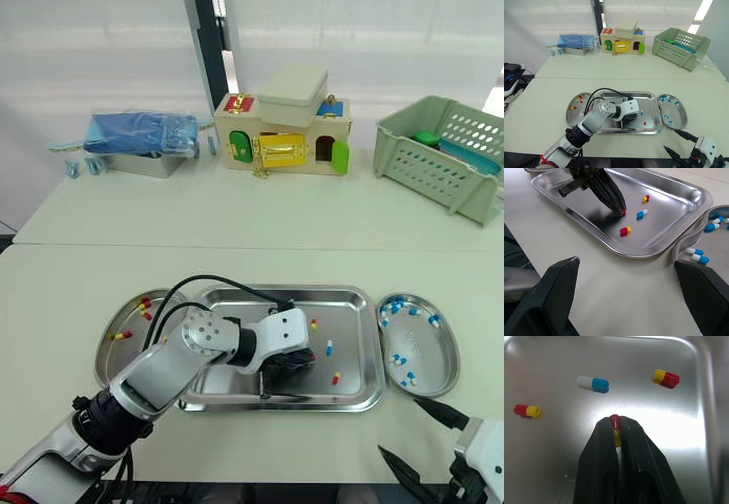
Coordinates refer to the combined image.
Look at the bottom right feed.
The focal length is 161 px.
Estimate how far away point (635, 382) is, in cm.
12.0
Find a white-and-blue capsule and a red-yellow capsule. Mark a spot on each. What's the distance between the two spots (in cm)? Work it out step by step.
White-and-blue capsule: pixel (592, 383), depth ≈ 11.3 cm
Red-yellow capsule: pixel (614, 419), depth ≈ 10.0 cm
Difference across the image ≈ 2.8 cm
Depth difference = 11.3 - 10.0 = 1.3 cm
Straight-line distance = sqrt(difference across the image^2 + depth difference^2) = sqrt(2.8^2 + 1.3^2) = 3.1 cm
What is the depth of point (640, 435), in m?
0.074
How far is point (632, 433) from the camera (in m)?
0.076
